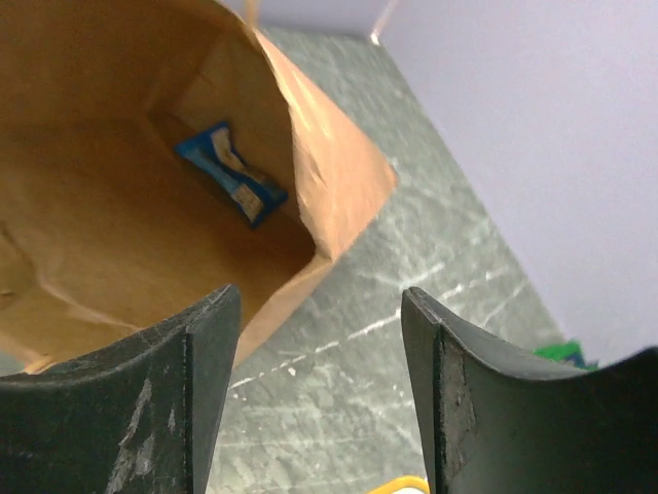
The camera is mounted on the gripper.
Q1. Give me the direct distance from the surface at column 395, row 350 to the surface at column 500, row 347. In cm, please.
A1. 39.6 cm

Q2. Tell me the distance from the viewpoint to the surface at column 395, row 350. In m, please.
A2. 0.469 m

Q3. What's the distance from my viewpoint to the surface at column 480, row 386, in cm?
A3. 7.1 cm

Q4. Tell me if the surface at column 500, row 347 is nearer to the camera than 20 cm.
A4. Yes

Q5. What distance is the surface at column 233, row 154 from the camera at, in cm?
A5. 47.3 cm

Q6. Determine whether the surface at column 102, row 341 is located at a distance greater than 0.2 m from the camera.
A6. Yes

